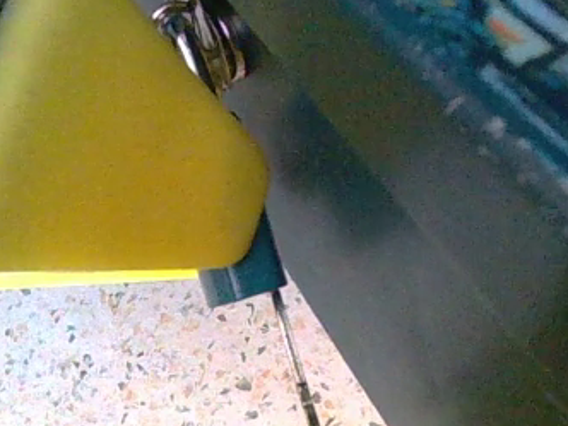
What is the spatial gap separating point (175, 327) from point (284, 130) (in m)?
0.11

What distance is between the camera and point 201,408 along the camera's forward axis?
0.569 ft

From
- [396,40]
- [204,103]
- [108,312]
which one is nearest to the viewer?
[396,40]

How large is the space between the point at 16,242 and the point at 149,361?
0.433ft

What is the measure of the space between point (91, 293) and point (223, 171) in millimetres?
142

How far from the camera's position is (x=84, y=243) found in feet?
0.22

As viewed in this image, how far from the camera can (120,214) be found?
0.229ft

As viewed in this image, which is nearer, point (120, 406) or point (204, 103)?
point (204, 103)

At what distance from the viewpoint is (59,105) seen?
0.205 feet

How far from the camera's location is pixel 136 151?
0.229ft

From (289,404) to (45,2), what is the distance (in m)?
0.12

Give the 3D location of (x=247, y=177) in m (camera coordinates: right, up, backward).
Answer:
(-0.004, 0.004, -0.082)

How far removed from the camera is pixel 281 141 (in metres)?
0.10

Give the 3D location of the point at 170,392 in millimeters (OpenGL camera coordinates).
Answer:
(-30, -48, -180)

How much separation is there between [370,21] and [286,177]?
57mm

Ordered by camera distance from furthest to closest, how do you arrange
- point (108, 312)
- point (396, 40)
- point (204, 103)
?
point (108, 312) > point (204, 103) > point (396, 40)

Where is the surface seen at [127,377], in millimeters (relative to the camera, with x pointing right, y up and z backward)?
(-44, -46, -188)

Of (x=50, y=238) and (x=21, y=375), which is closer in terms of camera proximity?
(x=50, y=238)

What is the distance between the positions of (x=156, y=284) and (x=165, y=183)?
0.425ft

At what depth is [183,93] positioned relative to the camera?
0.07 m

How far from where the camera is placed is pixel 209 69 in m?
0.10

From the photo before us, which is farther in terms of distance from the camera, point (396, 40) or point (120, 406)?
point (120, 406)

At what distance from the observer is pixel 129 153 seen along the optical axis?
0.227 ft
